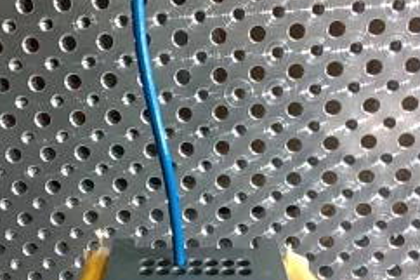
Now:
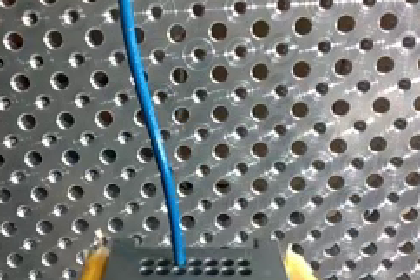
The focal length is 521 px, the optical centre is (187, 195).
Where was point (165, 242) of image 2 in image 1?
hidden
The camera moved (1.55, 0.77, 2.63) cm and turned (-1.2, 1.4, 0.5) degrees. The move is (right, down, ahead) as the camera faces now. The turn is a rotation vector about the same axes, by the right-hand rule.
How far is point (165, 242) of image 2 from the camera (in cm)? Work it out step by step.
In image 1: hidden, so can't triangulate
Depth by eye ~ 29.4 cm
